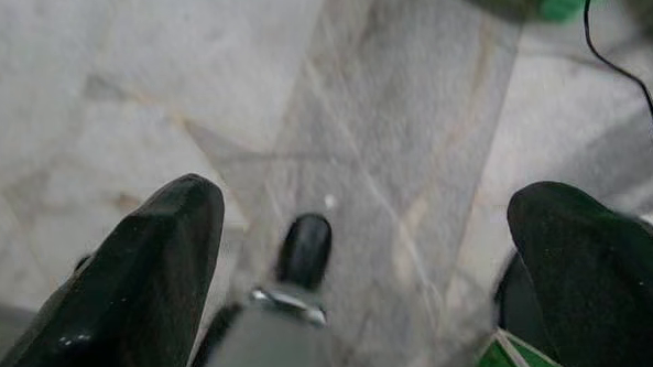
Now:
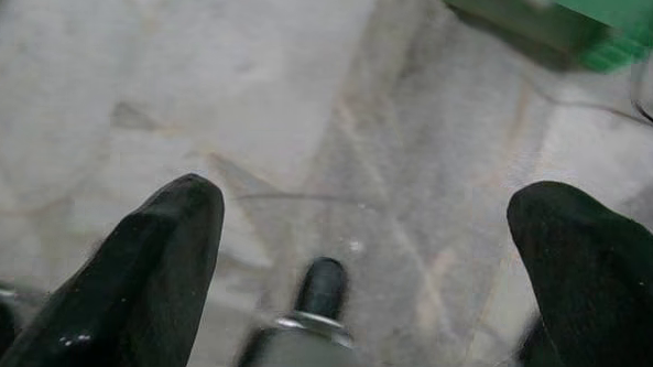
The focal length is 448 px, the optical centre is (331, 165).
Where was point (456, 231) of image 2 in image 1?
[427, 182]
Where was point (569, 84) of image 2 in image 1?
[528, 34]
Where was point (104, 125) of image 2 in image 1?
[76, 98]
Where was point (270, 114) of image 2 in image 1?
[239, 78]
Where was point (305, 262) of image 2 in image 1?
[282, 222]
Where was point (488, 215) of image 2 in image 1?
[457, 164]
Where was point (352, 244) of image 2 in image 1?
[327, 200]
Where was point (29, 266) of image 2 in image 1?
[6, 241]
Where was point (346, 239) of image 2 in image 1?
[320, 196]
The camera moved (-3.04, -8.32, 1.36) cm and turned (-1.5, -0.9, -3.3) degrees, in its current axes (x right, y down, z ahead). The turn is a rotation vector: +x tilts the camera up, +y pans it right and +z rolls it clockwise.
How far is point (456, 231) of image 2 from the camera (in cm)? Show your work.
Match in image 1: (427, 182)
Lens distortion: small
Corrected for the turn = (427, 182) rotated by (1.5, 0.9, 3.3) degrees = (433, 176)
Shift in y = 176 - 231 = -55 px
Pixels from centre = 176 - 165 = 11 px
Depth = (focal length * move down - pixels from centre * move ahead) / shift = (448 * (-8.32) - 11 * 1.36) / (-55) = (-3727.36 - 14.96) / (-55) = -3742.32 / (-55) = 68.0 cm
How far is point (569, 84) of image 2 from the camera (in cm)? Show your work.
Match in image 1: (528, 34)
Lens distortion: small
Corrected for the turn = (528, 34) rotated by (1.5, 0.9, 3.3) degrees = (546, 32)
Shift in y = 32 - 84 = -52 px
Pixels from centre = 32 - 165 = -133 px
Depth = (focal length * move down - pixels from centre * move ahead) / shift = (448 * (-8.32) - (-133) * 1.36) / (-52) = (-3727.36 - (-180.88)) / (-52) = -3546.48 / (-52) = 68.2 cm
